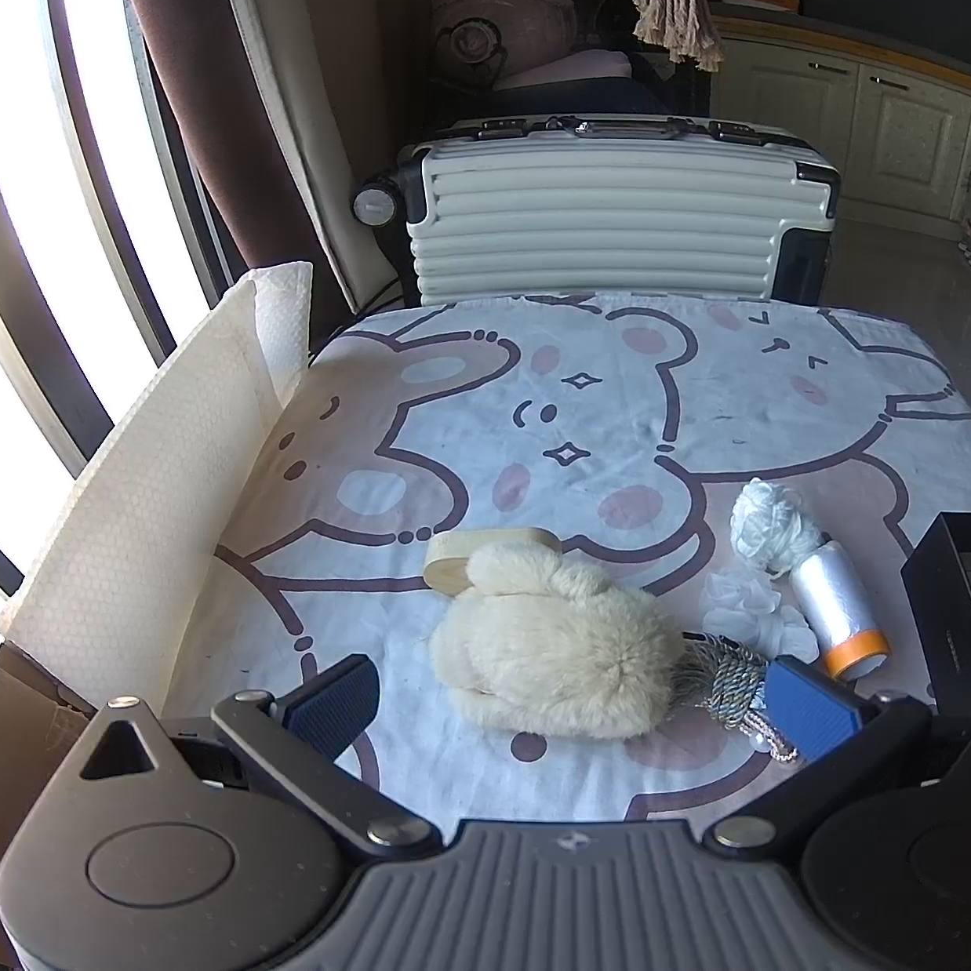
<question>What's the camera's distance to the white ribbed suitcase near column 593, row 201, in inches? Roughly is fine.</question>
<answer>around 22 in</answer>
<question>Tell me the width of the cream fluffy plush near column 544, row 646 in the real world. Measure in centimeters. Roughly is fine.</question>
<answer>around 13 cm</answer>
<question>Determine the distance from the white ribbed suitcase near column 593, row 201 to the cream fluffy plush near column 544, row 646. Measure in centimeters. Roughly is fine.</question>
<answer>around 48 cm</answer>
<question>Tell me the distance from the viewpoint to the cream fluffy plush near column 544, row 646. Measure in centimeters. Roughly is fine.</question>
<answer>around 29 cm</answer>
